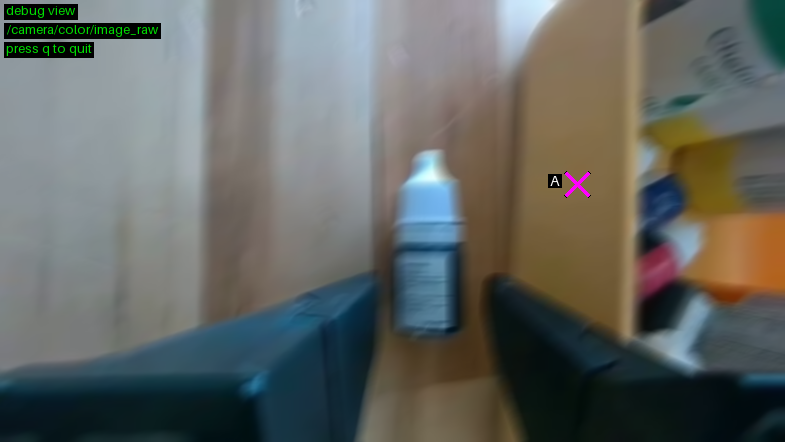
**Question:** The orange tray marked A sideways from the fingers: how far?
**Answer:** right: 3.2 cm

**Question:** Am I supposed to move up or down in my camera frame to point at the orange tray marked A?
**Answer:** up

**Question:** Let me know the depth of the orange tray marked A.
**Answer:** roughly 9.5 cm

